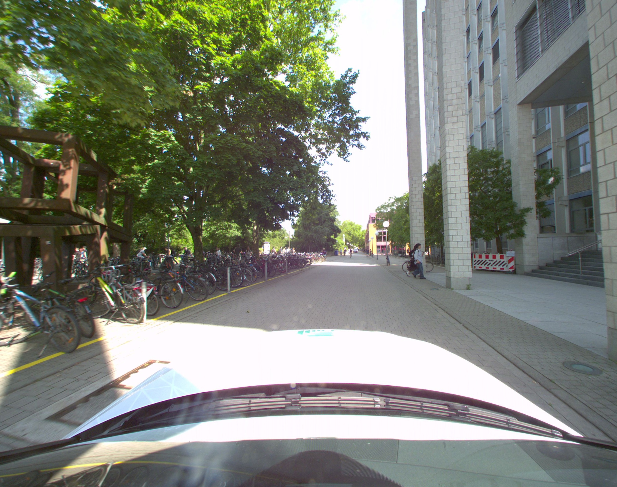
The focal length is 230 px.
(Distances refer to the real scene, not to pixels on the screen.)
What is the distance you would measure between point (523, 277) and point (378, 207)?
142 feet

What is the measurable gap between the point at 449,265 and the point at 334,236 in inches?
1960

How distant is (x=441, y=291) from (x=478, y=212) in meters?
8.92

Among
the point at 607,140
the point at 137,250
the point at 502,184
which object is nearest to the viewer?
the point at 607,140

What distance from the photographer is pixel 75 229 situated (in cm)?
670

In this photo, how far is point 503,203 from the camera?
12514mm

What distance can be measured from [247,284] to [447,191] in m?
7.87

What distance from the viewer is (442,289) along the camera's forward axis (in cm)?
768

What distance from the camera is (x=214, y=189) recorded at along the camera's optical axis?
951 cm

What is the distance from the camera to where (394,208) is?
47.5 m

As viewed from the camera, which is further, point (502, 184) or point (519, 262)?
point (502, 184)

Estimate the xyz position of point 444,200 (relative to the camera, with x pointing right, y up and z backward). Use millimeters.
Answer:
(4607, 1457, -8083)

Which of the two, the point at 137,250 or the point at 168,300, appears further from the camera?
the point at 137,250

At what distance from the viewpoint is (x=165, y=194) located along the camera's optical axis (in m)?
7.21

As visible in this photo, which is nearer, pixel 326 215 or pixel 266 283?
pixel 266 283

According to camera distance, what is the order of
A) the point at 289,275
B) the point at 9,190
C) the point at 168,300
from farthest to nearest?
the point at 9,190 → the point at 289,275 → the point at 168,300

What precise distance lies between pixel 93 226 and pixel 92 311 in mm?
6072

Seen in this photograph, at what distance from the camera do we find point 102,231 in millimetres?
8319

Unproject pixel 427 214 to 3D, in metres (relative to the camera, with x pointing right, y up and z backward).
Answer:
(9.14, 2.21, -18.44)

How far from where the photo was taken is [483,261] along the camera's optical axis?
1716cm

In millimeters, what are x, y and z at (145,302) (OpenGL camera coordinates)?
(-3540, -1249, -4872)

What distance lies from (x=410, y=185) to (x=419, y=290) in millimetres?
7410

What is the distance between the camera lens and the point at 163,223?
45.4ft
